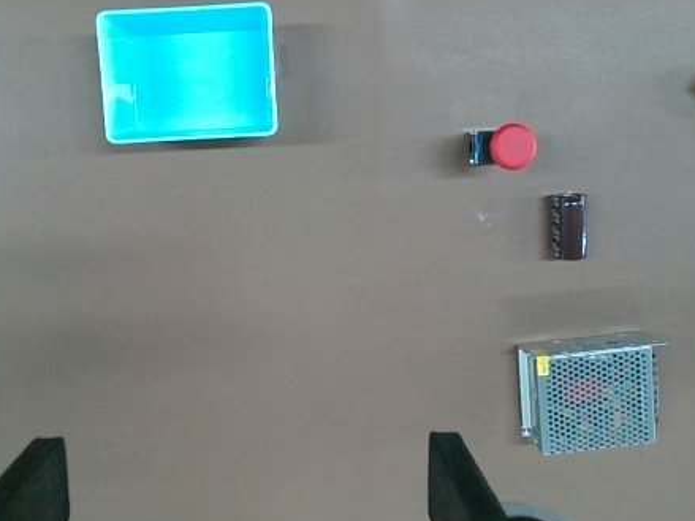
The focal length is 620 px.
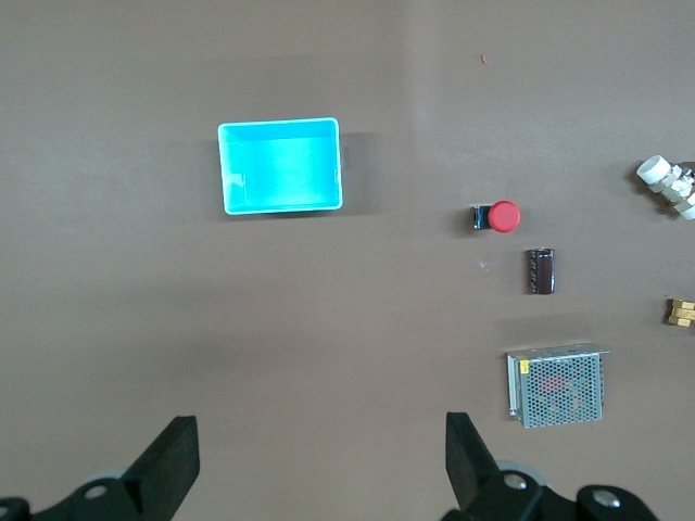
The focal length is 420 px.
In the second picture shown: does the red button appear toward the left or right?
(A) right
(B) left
(A)
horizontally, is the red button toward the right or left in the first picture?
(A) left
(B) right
(B)
